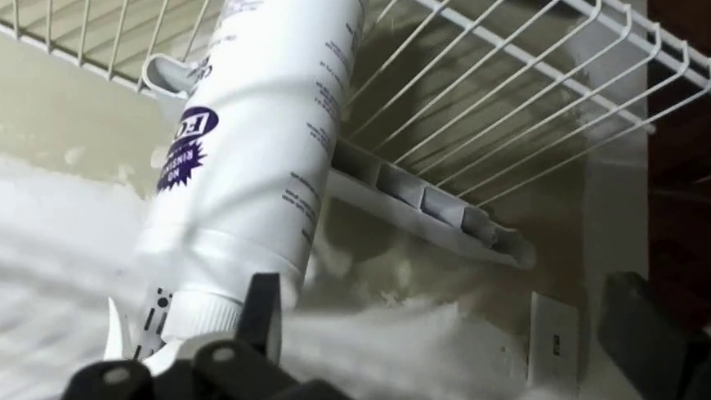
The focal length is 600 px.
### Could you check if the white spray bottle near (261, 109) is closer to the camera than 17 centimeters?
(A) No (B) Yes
A

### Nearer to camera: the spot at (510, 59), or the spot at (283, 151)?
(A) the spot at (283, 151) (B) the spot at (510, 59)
A

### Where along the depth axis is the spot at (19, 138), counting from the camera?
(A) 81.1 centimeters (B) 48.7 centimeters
B

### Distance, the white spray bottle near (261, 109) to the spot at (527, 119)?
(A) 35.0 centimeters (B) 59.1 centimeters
B

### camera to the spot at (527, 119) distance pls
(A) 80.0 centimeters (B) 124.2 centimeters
A

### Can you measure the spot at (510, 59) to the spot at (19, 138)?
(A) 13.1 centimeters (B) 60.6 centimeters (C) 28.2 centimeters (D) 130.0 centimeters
B

